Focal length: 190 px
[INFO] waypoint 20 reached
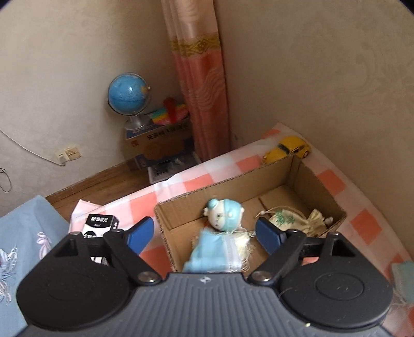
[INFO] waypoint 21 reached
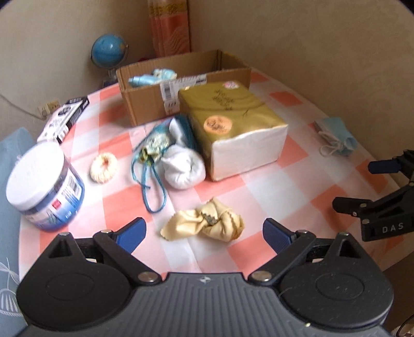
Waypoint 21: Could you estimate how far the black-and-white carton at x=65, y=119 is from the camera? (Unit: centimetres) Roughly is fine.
31 cm from the camera.
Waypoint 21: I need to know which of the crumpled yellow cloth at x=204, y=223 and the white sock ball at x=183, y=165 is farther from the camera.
My answer is the white sock ball.
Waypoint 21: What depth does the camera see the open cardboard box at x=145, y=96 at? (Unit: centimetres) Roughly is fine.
Approximately 26 cm.
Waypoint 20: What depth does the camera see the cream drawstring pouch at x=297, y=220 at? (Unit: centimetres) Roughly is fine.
Roughly 24 cm from the viewpoint.
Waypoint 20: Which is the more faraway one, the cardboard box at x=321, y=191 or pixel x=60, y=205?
The more distant is pixel x=60, y=205.
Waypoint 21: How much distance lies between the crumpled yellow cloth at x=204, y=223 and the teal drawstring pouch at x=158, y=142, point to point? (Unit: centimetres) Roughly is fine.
roughly 12 cm
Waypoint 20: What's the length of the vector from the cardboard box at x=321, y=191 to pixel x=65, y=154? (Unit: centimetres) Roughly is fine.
Roughly 130 cm.
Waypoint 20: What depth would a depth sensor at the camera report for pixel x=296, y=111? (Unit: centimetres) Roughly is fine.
Its depth is about 42 cm.
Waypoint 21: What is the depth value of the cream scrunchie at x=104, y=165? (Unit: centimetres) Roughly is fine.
Its depth is about 25 cm.
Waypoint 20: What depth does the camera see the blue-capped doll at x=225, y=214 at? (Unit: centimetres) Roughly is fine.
Maybe 26 cm.
